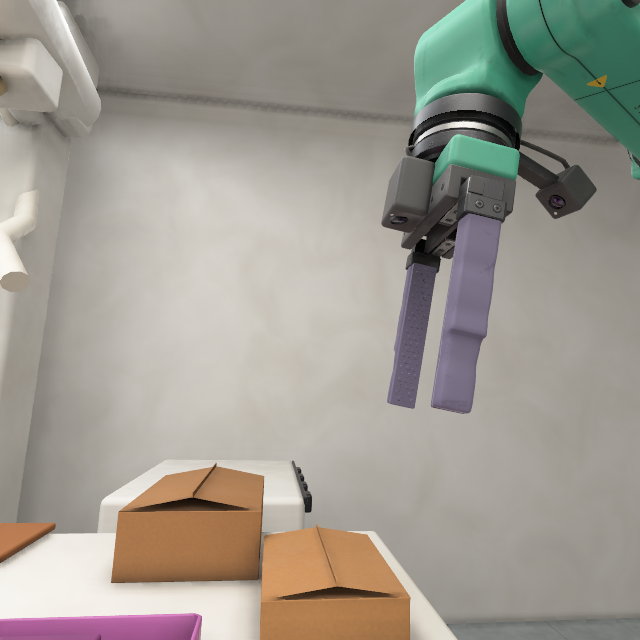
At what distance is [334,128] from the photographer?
2.426m

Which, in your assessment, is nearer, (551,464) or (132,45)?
(132,45)

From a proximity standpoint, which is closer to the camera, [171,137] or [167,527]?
[167,527]

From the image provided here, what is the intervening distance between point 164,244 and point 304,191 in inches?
31.64

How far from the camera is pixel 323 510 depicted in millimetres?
2057

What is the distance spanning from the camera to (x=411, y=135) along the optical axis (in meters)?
0.292

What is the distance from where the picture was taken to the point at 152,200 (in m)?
2.229

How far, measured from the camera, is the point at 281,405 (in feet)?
6.959

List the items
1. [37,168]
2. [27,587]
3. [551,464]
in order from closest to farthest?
[27,587]
[37,168]
[551,464]

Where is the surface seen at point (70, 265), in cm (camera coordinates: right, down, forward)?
(-125.6, -27.4, 212.2)

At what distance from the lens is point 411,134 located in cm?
29.1

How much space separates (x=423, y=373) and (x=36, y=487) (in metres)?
1.934

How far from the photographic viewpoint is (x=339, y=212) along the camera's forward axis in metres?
2.339

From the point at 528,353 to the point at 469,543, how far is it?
1.038 m

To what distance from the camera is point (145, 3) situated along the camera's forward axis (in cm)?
178.4

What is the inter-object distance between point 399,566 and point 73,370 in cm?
187.5

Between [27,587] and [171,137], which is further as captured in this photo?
[171,137]

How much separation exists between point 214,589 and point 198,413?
1.514 meters

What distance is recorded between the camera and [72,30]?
172.8 centimetres

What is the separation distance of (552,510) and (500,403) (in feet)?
1.956

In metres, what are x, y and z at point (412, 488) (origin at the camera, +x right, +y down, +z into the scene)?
(0.466, 0.849, 2.124)

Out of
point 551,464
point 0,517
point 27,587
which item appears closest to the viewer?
point 27,587

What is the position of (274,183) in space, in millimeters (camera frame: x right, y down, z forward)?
(-251, -753, 2324)
